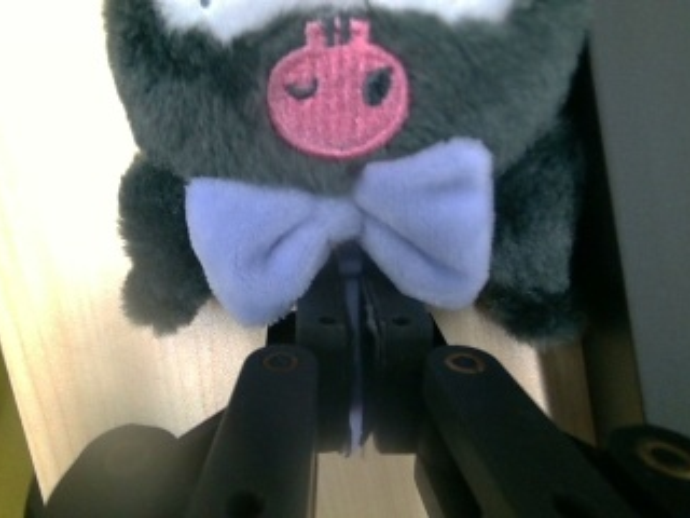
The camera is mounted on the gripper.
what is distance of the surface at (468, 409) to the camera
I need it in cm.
Somewhere near 6.0 cm.
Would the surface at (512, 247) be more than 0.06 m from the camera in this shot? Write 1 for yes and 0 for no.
1
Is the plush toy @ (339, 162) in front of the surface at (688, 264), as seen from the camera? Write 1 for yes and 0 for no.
1
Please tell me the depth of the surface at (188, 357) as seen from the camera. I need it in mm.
The camera is 119 mm from the surface at (188, 357).
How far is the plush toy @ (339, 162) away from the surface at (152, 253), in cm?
~4.4 cm
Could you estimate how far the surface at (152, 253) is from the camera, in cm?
9.1 cm from the camera.
